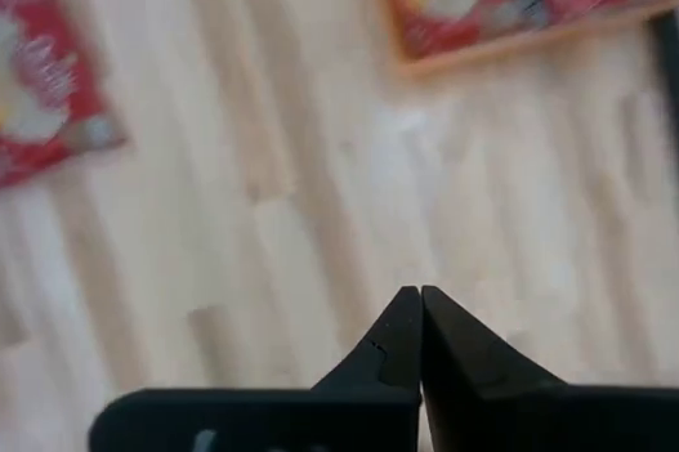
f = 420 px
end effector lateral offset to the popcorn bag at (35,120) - 302 millimetres to the left.
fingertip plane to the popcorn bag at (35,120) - 268 millimetres.
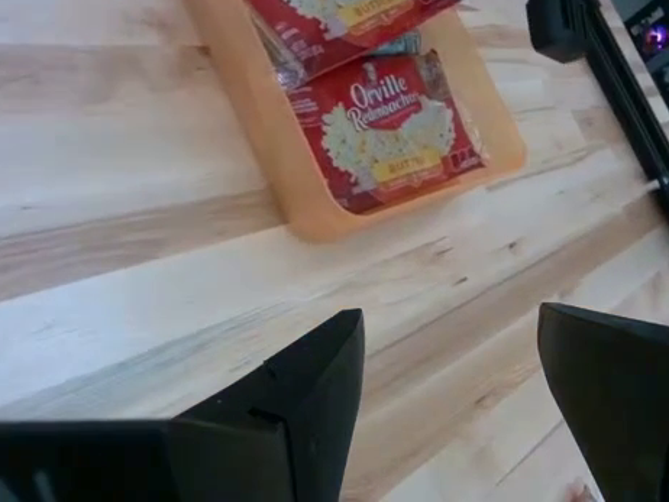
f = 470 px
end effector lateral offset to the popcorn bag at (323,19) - 66 millimetres to the left.
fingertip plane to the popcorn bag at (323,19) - 248 millimetres.
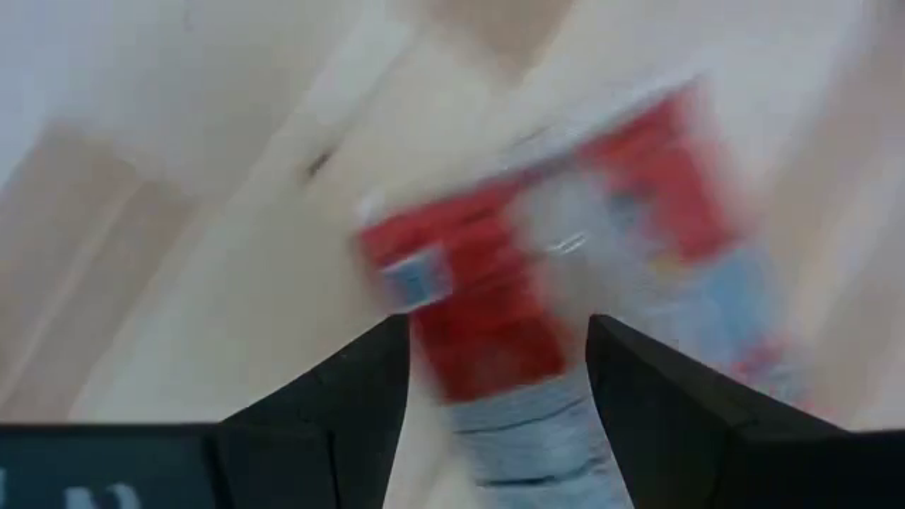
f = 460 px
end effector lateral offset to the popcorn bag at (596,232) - 27 millimetres to the right.
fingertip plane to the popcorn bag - 20 millimetres.
